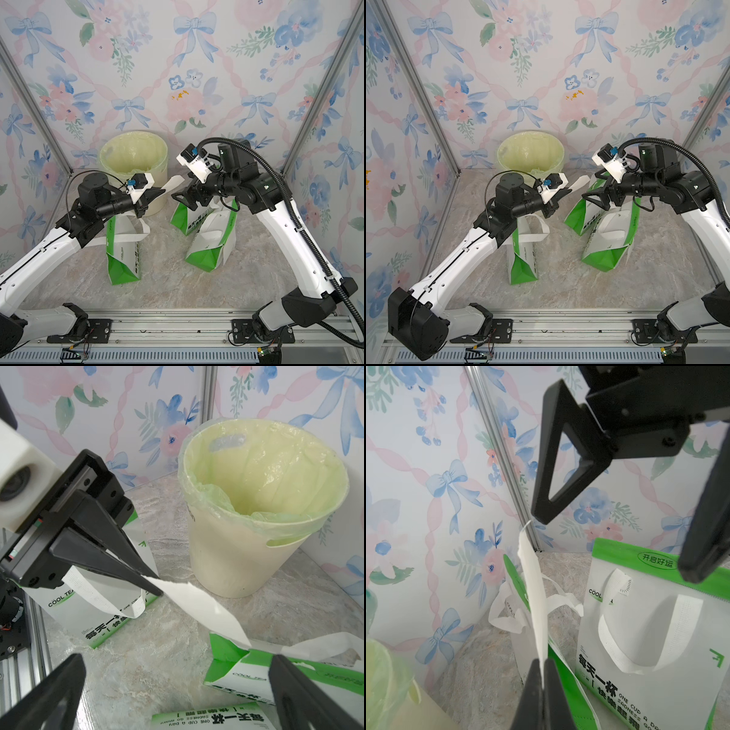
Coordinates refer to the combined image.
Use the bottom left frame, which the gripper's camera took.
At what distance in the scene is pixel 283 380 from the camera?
488 millimetres

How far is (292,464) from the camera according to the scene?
422mm

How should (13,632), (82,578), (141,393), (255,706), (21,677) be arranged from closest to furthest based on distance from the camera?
(82,578)
(255,706)
(21,677)
(13,632)
(141,393)

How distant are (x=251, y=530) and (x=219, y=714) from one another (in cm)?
29.2

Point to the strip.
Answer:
(195, 606)

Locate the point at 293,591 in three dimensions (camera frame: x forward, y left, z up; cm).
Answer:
(53.8, -29.4, -10.9)

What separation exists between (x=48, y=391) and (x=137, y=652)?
61.9 cm

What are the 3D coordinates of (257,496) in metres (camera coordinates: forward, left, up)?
(0.495, -0.182, 0.116)

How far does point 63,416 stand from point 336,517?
2.450 ft

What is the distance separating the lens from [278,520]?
0.896 feet

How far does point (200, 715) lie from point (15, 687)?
388 millimetres

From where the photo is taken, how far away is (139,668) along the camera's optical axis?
0.444 m

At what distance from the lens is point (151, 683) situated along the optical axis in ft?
1.411

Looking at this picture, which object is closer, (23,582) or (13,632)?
(23,582)

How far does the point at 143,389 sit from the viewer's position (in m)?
0.603

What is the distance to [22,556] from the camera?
133mm

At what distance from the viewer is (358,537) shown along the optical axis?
47.8 cm

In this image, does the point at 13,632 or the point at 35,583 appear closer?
the point at 35,583
